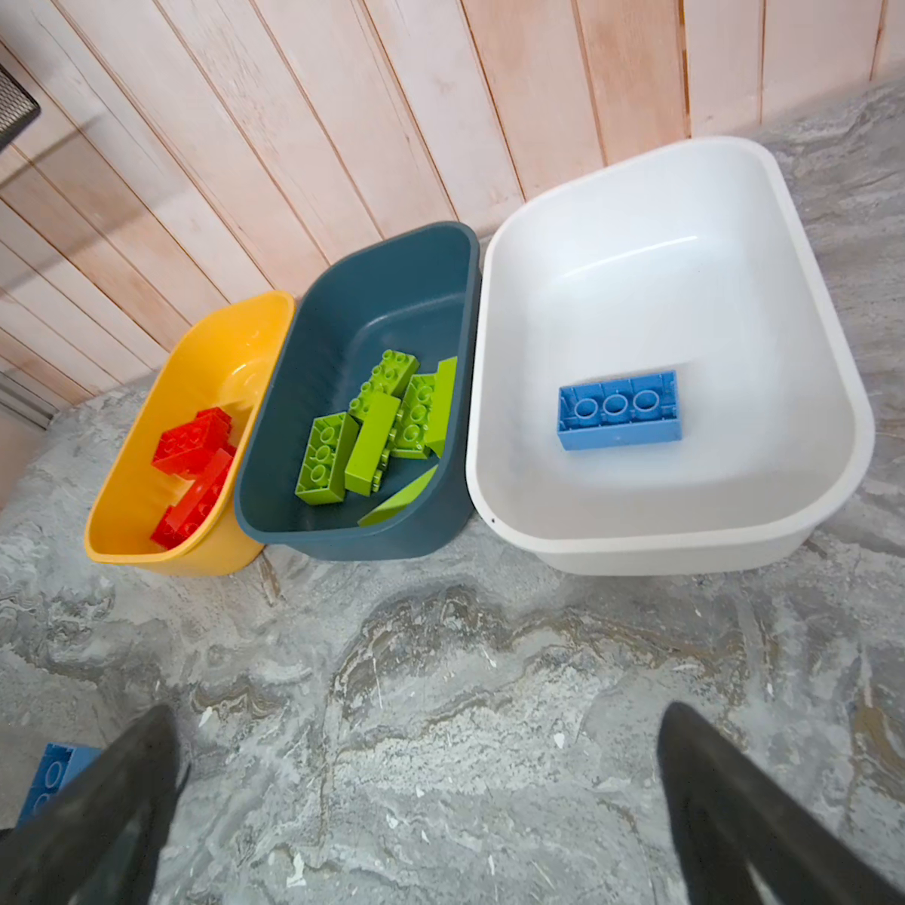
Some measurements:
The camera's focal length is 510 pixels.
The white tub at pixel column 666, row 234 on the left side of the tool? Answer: no
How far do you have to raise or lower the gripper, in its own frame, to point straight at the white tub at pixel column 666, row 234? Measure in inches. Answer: Moving 2.1 in up aligns it.
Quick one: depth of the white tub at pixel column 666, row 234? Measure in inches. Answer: 13.8 in.
